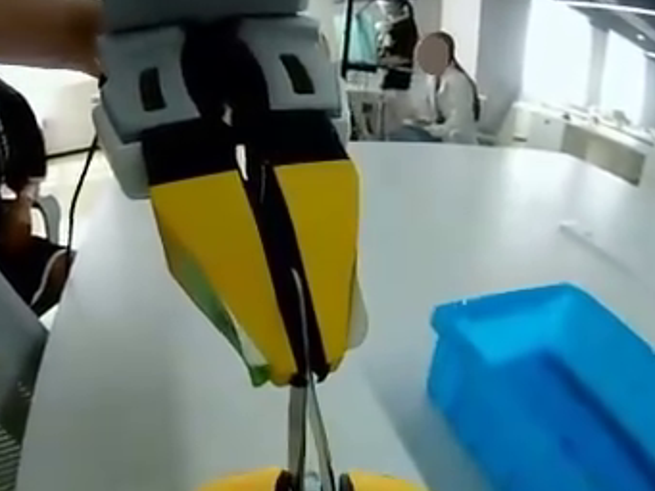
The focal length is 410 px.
As far as I can tell, point 62,351 is 223mm from the camera.
The camera depth at point 39,323 is 243mm.
In this image, the depth of point 308,43 is roughly 132mm.
Point 116,386 is at a depth of 203mm.
The depth of point 4,211 is 708mm.
